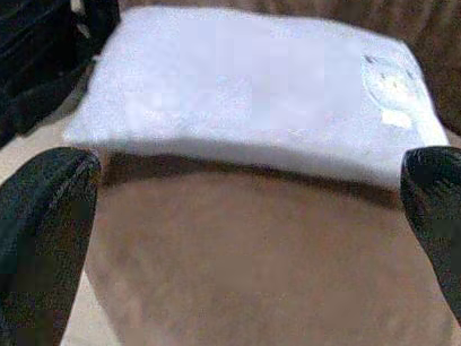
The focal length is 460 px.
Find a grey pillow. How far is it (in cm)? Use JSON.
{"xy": [250, 89], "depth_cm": 49.5}
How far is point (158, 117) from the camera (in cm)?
48.9
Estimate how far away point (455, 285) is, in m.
0.09
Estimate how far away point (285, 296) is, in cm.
46.1
